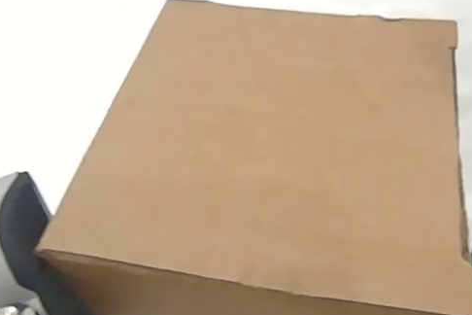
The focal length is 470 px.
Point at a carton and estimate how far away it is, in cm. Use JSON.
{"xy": [270, 182], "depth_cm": 9.0}
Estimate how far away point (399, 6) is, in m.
0.261
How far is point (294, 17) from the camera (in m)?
0.119
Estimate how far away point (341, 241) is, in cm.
8.4
